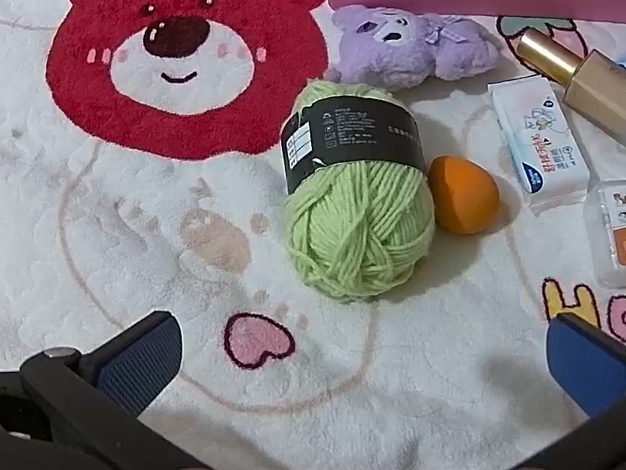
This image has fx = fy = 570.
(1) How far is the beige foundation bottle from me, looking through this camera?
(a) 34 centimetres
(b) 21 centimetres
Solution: a
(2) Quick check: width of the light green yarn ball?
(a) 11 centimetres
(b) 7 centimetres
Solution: b
